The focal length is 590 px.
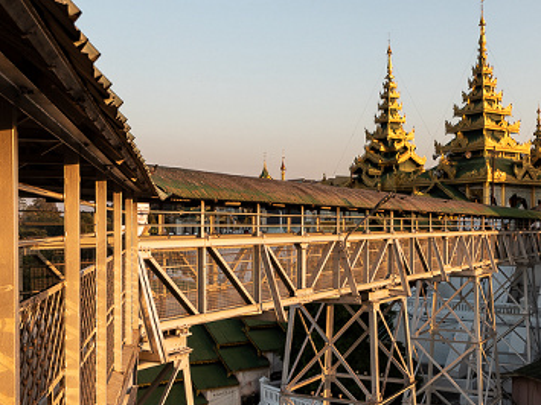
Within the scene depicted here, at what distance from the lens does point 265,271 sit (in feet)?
27.6

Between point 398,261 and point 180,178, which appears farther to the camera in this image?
point 398,261

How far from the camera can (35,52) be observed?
1912 mm

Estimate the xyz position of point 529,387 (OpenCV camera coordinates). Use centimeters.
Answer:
(757, 543, 1627)

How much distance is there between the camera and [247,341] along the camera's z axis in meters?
26.1

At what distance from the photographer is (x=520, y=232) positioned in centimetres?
2003

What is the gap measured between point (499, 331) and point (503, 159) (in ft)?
45.8

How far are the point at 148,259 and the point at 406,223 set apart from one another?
1066 cm

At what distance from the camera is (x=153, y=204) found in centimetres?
960

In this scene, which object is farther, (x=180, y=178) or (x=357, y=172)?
(x=357, y=172)

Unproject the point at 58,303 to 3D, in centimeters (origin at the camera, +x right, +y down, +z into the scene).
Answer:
(-135, 66, 408)

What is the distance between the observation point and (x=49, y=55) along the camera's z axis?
6.10 feet

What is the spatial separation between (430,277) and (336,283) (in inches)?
195

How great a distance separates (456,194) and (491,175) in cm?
220

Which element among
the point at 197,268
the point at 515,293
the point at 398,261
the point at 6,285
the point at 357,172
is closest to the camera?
the point at 6,285

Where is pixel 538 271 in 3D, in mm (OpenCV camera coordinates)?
(11824, 3063, 24651)

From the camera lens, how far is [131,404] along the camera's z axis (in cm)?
620

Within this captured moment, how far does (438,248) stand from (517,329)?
999cm

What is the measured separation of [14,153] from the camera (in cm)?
201

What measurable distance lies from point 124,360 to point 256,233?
9.62ft

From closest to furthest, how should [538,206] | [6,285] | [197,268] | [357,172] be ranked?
[6,285], [197,268], [538,206], [357,172]

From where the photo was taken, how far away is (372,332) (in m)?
10.2

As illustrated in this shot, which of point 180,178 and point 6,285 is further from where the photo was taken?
point 180,178
